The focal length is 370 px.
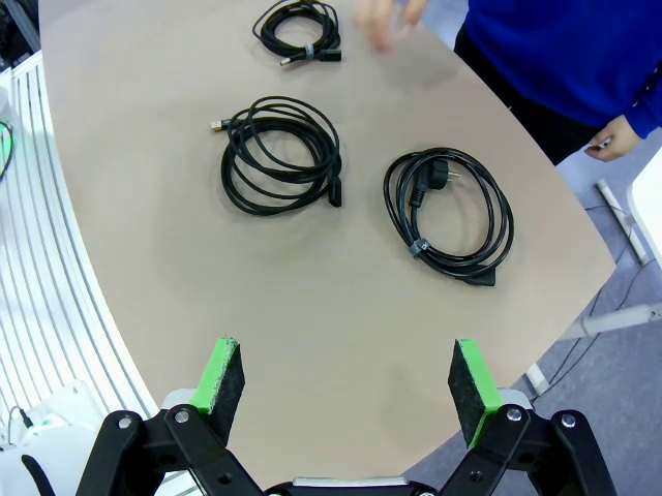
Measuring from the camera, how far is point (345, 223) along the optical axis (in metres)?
0.415

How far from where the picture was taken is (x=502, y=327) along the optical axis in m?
0.398

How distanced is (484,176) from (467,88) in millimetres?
169

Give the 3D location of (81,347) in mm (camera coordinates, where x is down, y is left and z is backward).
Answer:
(147, 393, -472)

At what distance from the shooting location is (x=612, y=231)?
4.927ft

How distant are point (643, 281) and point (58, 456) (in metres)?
2.259

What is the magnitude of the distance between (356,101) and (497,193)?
0.712ft

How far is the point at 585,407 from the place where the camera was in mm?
1240

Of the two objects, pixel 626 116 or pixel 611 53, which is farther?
pixel 626 116

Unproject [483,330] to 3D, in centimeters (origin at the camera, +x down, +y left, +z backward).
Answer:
(8.8, -16.9, -39.5)

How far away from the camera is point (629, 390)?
1278 millimetres

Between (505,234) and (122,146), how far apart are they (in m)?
0.501

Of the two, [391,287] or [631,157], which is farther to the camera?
[631,157]

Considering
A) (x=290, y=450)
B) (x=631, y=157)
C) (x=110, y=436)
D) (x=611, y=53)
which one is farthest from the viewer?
(x=631, y=157)

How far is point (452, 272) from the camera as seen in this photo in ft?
1.300

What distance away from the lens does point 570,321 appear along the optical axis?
40.8 centimetres

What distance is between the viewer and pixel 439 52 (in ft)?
1.692

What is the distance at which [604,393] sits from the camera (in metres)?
1.263

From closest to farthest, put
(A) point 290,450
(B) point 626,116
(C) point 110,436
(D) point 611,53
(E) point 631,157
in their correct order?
(C) point 110,436
(A) point 290,450
(D) point 611,53
(B) point 626,116
(E) point 631,157

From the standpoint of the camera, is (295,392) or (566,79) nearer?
(295,392)

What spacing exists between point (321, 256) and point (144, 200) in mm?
220

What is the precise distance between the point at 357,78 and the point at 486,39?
26.8 centimetres

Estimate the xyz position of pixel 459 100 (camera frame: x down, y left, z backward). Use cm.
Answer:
(-22.0, -18.1, -48.8)
